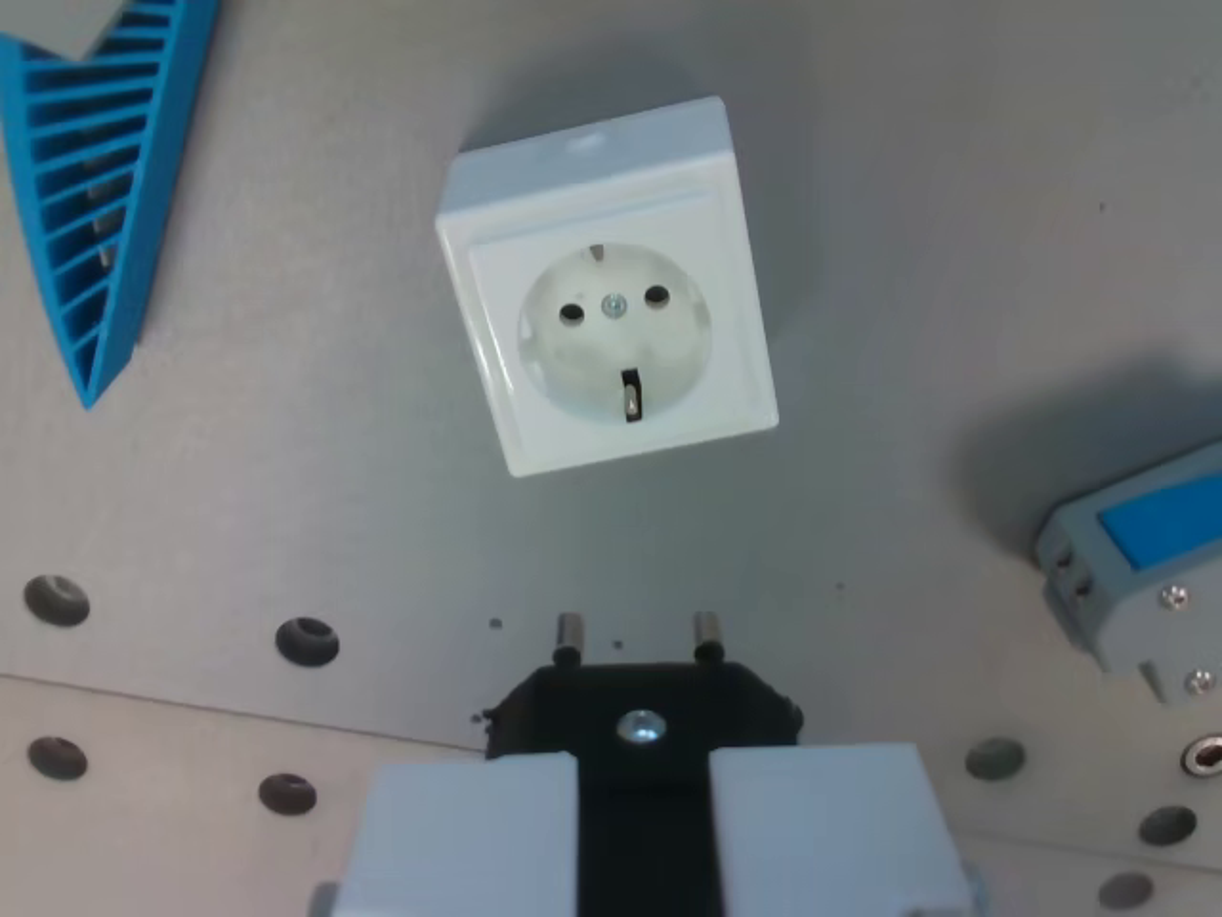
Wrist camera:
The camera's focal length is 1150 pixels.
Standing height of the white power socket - 5.1 cm.
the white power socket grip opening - 5.9 cm.
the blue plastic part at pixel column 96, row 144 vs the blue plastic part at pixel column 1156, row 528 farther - The blue plastic part at pixel column 1156, row 528.
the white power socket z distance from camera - 24.6 cm.
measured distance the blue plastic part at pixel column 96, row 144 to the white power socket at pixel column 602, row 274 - 10.8 cm.
